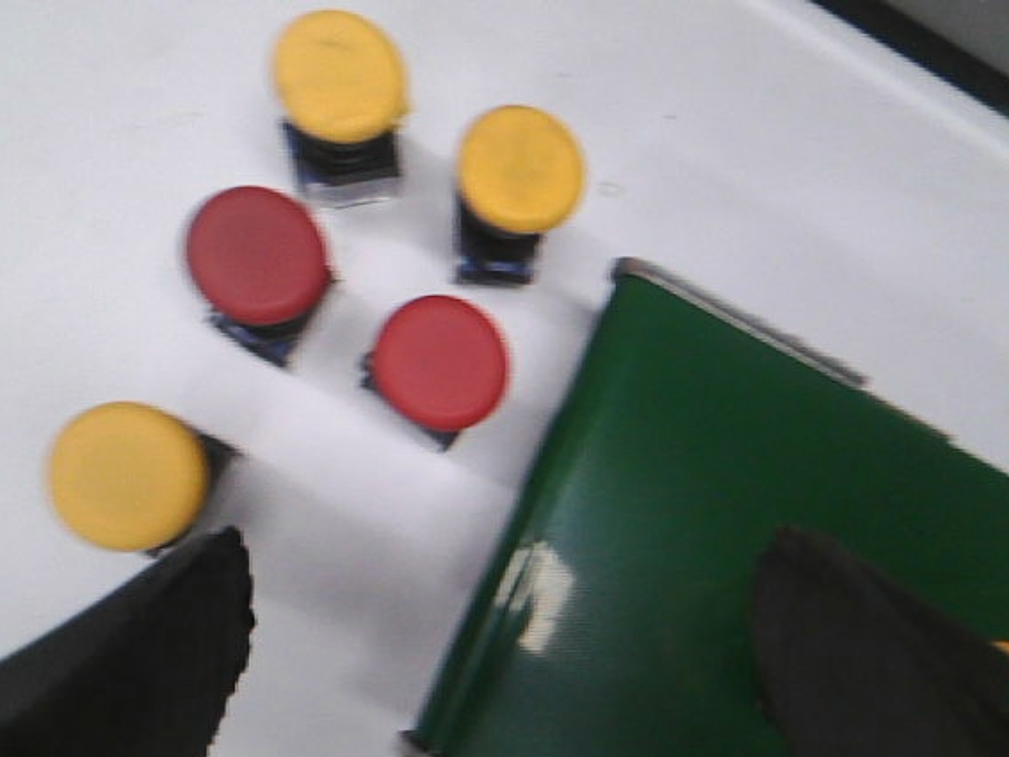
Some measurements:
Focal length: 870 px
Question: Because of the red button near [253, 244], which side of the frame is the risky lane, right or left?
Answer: left

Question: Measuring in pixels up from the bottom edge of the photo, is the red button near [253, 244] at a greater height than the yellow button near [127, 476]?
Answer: yes

